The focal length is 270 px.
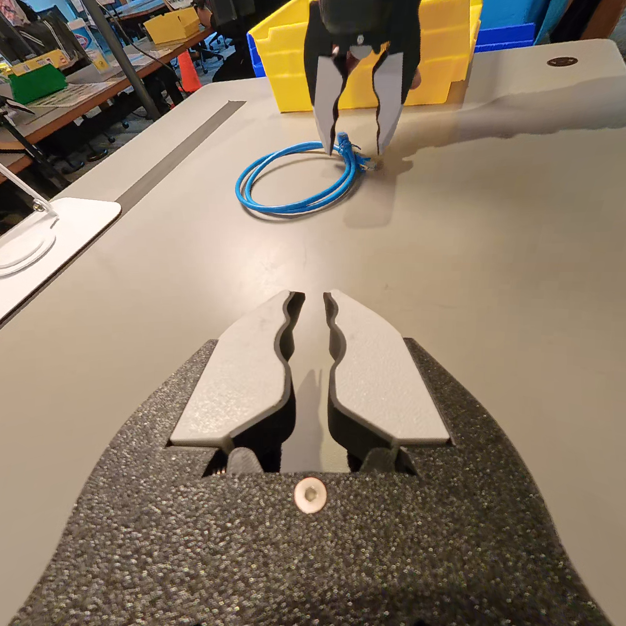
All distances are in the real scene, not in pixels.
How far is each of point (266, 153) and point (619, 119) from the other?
40.6cm

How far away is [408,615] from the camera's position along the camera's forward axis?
37 millimetres

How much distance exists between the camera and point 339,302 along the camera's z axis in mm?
114

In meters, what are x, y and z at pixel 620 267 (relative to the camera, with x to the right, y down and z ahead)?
(0.218, -0.032, 0.190)

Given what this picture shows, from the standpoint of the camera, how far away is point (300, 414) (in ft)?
0.568

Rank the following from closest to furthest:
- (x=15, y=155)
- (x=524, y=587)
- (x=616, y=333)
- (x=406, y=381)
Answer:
(x=524, y=587) < (x=406, y=381) < (x=616, y=333) < (x=15, y=155)

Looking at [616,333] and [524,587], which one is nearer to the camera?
[524,587]

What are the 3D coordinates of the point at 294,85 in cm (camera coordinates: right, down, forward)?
(-2.9, -35.4, 41.5)

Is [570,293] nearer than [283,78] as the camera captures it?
Yes

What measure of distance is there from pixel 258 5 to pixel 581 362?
236.1 cm

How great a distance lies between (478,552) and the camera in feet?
0.140

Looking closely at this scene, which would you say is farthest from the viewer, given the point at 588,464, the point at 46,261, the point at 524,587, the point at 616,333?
the point at 46,261

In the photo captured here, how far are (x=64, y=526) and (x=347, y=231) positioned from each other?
0.974 ft

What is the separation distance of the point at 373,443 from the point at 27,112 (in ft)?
7.319

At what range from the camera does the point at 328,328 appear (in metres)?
0.205

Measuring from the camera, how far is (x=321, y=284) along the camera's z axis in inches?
9.11

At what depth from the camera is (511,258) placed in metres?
0.211

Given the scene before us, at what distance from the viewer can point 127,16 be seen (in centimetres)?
352.0

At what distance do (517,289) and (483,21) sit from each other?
78.1cm

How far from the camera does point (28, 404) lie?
21.5 cm

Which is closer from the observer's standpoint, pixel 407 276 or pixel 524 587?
pixel 524 587

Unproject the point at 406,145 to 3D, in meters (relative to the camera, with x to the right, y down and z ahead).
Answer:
(0.116, -0.208, 0.331)

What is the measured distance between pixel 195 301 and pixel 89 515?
0.214 m
